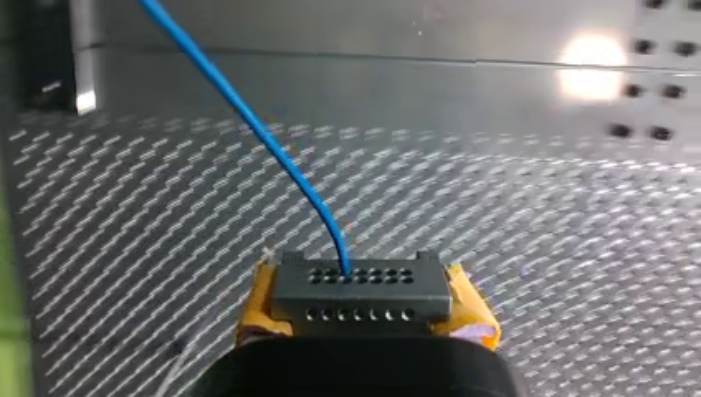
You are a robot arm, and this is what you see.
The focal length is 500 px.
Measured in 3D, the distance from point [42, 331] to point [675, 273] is 560 mm.
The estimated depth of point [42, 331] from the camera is 464 mm.
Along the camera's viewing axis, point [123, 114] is 397 mm out.
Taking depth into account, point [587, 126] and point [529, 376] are 225 mm apart.
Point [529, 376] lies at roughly 450 mm from the camera.
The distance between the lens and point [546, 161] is 387 mm.
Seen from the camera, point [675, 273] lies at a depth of 411 mm.
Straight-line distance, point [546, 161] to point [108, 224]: 365 mm.
